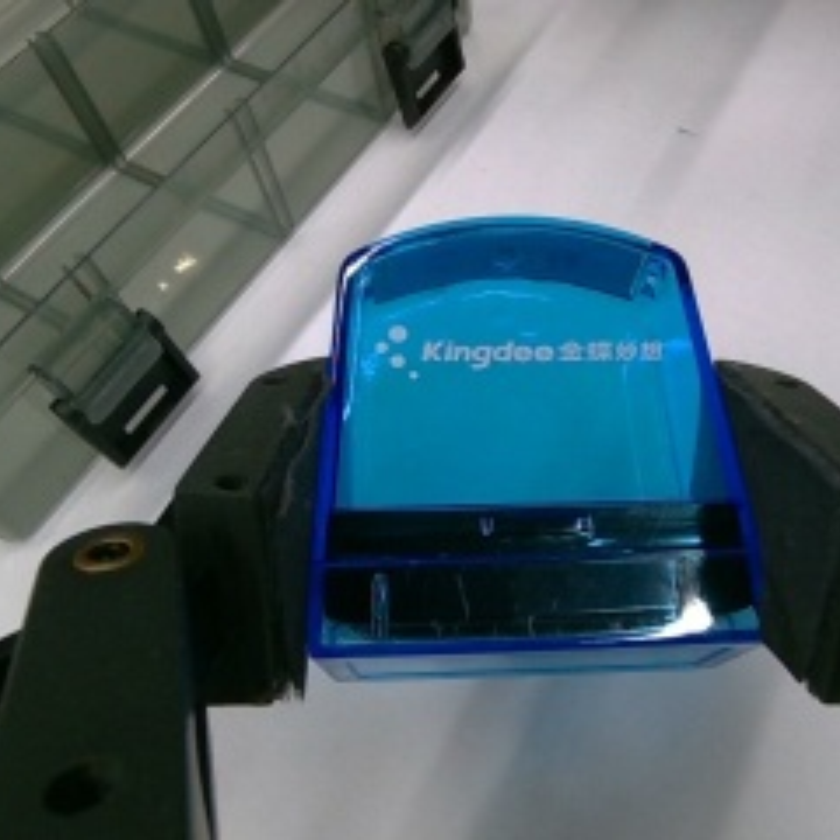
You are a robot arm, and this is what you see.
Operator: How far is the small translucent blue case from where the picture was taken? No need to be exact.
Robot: 9 cm
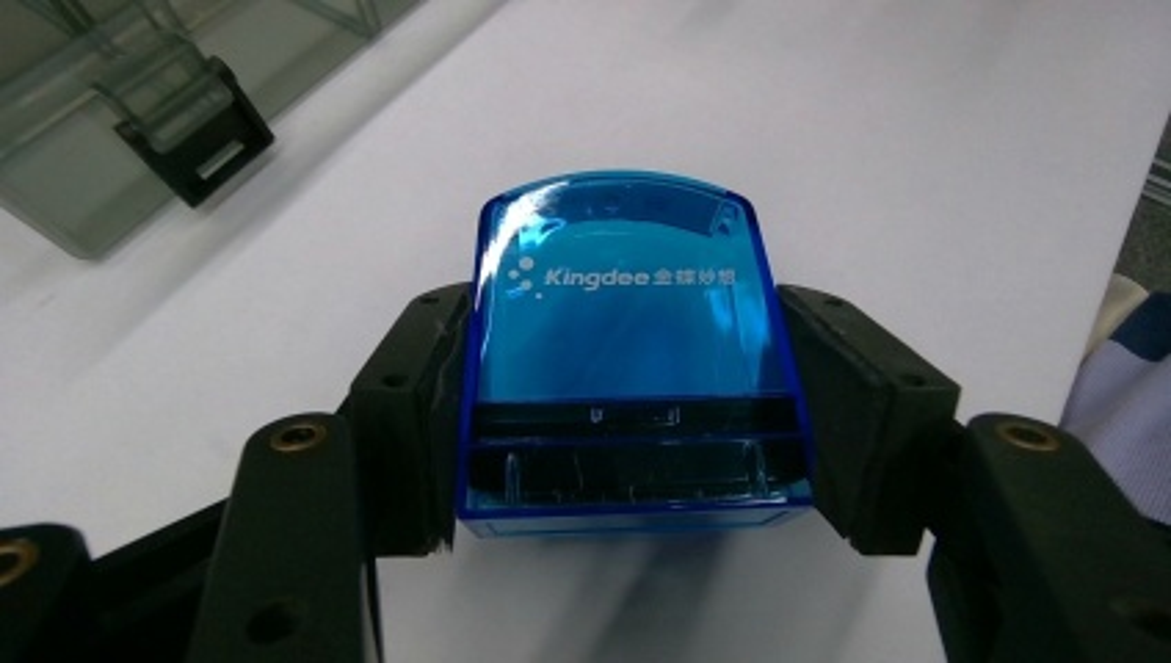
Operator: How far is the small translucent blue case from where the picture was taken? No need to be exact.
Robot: 9 cm
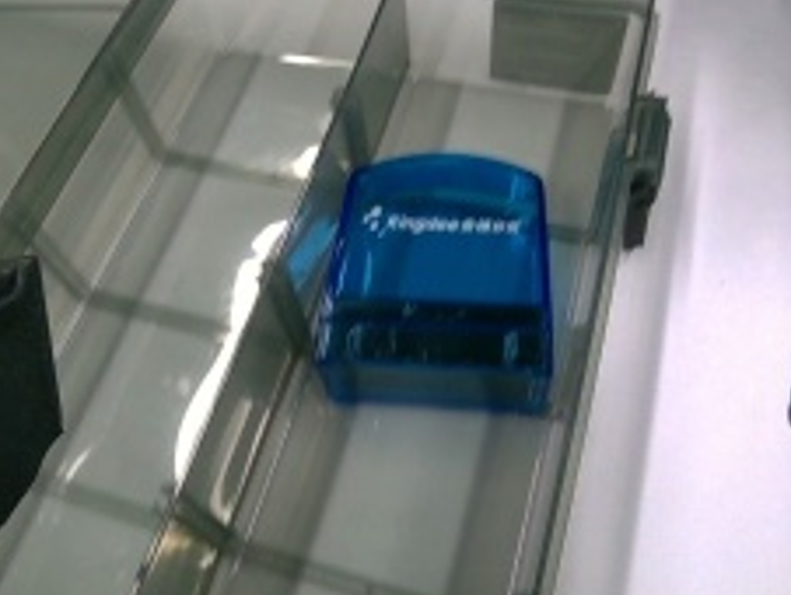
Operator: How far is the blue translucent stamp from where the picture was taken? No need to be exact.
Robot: 16 cm
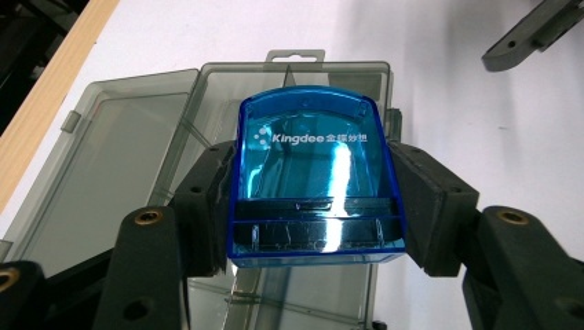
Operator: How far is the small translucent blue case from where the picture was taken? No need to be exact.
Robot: 9 cm
